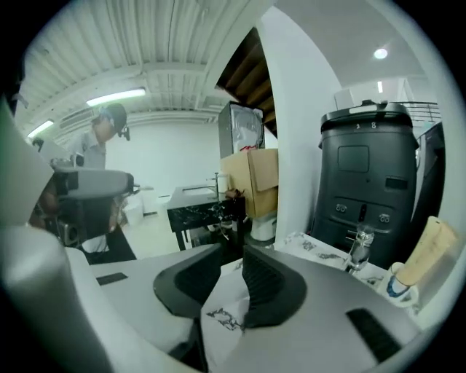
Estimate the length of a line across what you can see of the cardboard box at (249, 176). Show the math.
Actual span ≈ 43.8 cm
Endpoints: (248, 151), (252, 217)
Apparent span = sqrt((252 - 248)^2 + (217 - 151)^2) = 66 px
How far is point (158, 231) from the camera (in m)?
1.824
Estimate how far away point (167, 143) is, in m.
2.357
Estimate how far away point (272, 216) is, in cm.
106.3
